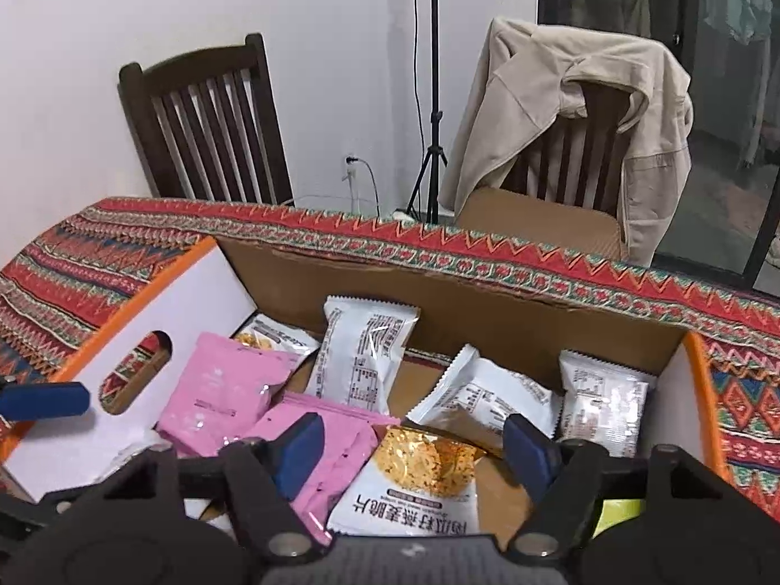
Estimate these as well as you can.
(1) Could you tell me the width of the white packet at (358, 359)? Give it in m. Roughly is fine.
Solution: 0.05 m
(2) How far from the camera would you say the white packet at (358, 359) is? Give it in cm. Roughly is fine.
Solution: 24 cm
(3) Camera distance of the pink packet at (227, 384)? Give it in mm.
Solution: 222 mm
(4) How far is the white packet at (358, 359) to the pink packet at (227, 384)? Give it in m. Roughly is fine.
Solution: 0.08 m
